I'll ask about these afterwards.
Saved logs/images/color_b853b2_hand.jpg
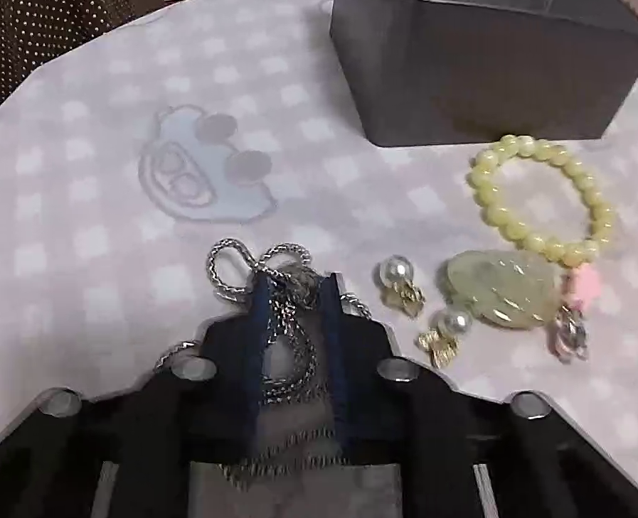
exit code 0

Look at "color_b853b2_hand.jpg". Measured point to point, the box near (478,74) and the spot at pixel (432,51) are 1.0 inches apart.
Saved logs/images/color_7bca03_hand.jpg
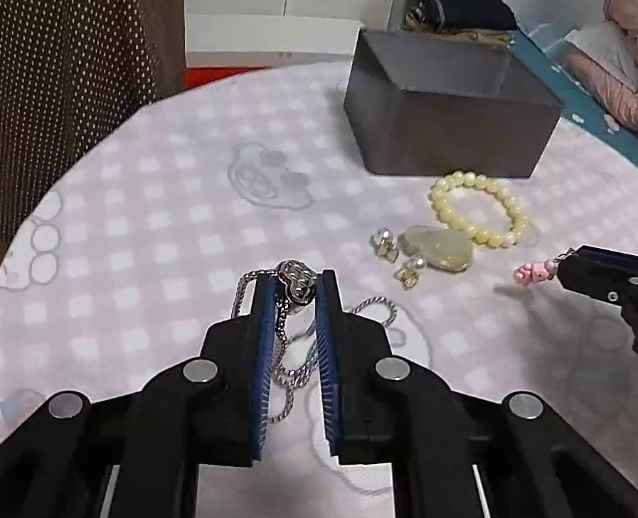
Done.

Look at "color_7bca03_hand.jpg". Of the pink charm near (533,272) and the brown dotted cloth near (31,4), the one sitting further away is the brown dotted cloth.
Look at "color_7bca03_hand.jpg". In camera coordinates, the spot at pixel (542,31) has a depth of 54.0 inches.
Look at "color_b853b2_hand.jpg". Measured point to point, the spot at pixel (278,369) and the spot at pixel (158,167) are 3.5 inches apart.
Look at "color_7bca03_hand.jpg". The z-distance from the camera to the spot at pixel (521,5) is 54.4 inches.
